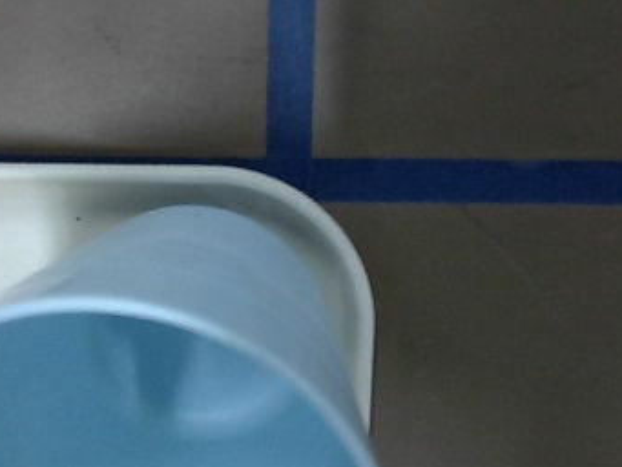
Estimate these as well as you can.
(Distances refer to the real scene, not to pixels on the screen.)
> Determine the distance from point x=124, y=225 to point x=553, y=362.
~104 millimeters.
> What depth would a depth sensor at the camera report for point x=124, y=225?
~180 millimeters.
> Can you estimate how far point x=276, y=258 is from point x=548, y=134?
~66 millimeters.
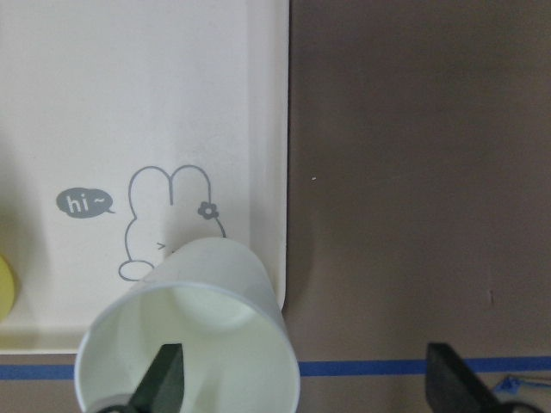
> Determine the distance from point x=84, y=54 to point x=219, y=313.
~149 millimeters.
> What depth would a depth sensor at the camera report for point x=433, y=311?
~230 millimeters.
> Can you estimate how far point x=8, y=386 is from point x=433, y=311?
~252 millimeters.
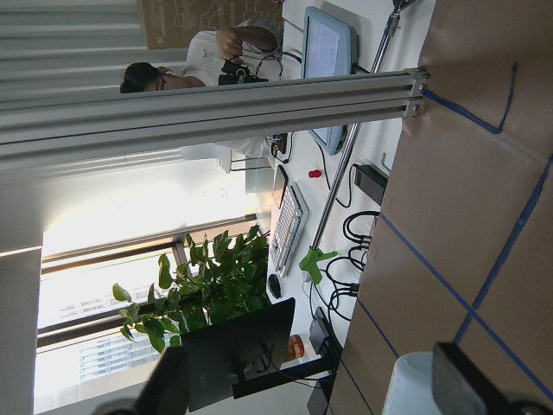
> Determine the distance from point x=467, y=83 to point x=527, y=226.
~190 millimeters.
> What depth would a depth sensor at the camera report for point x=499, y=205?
~495 millimeters.
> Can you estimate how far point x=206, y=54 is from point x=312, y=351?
~1130 millimeters.
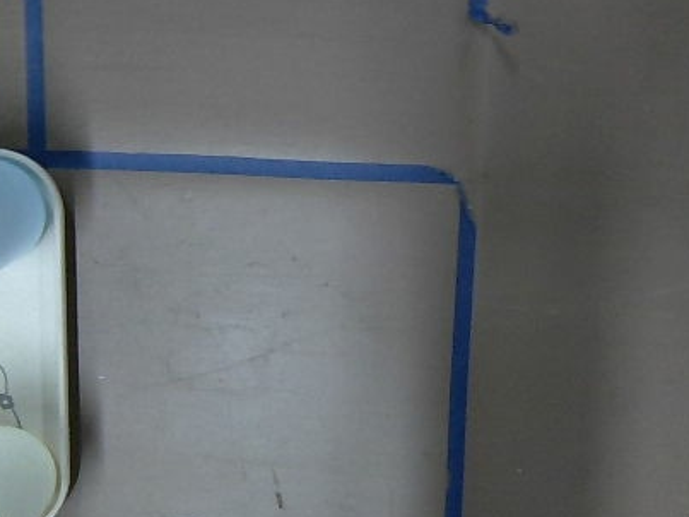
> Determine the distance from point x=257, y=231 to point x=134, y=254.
~72 millimeters.
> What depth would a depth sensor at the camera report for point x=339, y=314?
~452 millimeters.
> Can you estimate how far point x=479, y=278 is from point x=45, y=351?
~253 millimeters.
